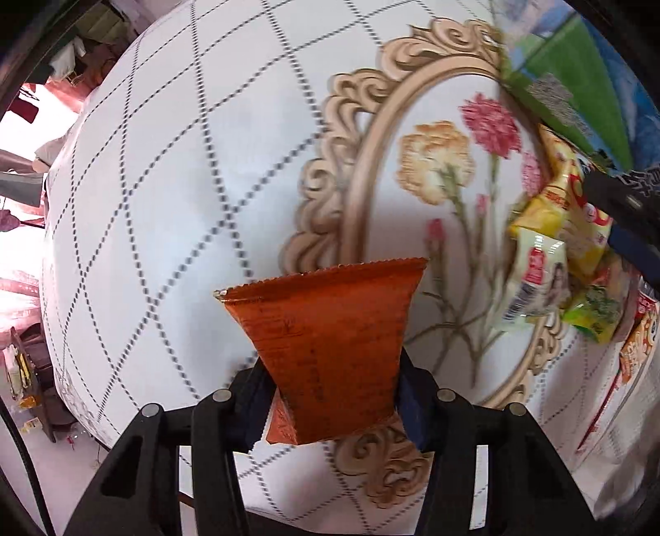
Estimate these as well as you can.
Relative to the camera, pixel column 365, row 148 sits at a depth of 0.106 m.
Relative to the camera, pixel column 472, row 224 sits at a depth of 0.110 m.
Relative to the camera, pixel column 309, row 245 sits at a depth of 0.110 m.
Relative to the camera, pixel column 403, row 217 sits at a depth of 0.109 m.
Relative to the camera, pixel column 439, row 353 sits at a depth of 0.116 m.
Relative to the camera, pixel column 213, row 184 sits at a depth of 0.104 m.
